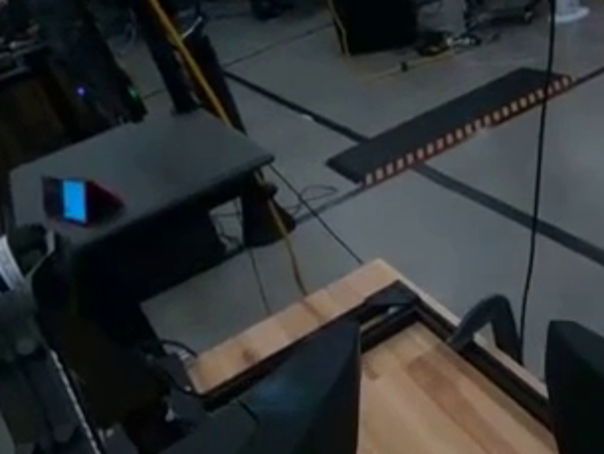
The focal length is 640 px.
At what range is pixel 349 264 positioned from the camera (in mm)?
2679

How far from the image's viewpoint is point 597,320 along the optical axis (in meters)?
1.937

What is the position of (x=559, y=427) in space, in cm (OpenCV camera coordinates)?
(3.9, 3.1, 9.4)

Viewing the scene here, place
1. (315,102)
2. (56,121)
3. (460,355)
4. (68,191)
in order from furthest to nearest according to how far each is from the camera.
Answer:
(315,102) > (56,121) > (68,191) > (460,355)

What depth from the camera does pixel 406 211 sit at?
9.583 ft

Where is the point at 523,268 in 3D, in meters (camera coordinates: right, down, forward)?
(0.817, 0.153, 2.290)

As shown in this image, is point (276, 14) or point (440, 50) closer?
point (440, 50)

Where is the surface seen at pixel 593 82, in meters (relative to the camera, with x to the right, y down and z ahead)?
(1.651, -0.822, 3.486)

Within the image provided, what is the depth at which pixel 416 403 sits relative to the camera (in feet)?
2.479

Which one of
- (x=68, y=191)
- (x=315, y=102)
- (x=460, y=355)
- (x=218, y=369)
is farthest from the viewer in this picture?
(x=315, y=102)

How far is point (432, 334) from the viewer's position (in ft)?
2.787

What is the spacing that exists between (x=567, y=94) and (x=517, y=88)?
1.068 feet

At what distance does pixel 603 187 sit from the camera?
2.559 meters

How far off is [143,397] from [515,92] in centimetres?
340.6

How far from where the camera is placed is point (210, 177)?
1.178 m

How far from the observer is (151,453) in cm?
78.7

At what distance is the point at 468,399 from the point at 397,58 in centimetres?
449.7

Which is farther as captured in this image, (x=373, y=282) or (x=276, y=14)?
(x=276, y=14)

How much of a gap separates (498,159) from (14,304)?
2861mm

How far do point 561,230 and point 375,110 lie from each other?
1.965m

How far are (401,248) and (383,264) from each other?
1.662 m

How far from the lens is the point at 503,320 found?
816 millimetres

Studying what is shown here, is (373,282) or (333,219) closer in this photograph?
(373,282)
